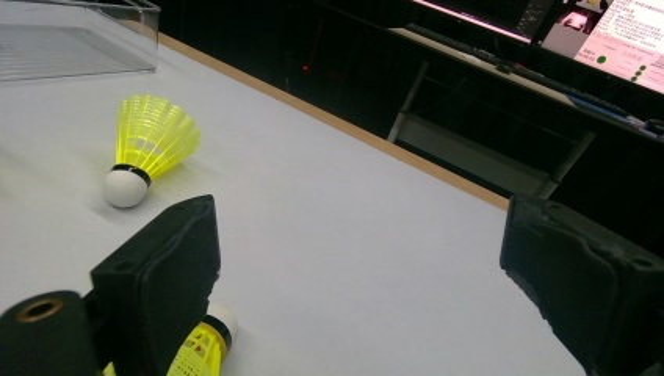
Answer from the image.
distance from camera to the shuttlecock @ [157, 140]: 25.3 cm
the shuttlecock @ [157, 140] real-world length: 7.3 cm
